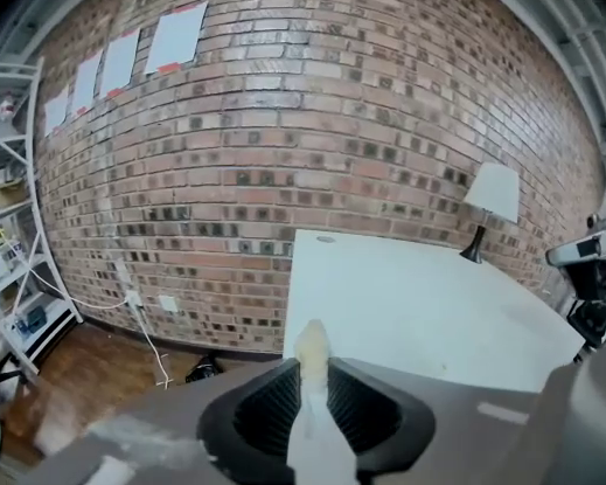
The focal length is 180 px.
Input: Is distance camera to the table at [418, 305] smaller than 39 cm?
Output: yes
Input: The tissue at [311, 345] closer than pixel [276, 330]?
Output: yes
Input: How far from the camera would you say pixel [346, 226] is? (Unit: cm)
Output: 61.5 cm
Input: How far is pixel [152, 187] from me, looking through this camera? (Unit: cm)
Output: 55.2 cm
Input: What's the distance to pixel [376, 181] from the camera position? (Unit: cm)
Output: 56.6 cm
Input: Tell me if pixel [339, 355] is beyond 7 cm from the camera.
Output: yes
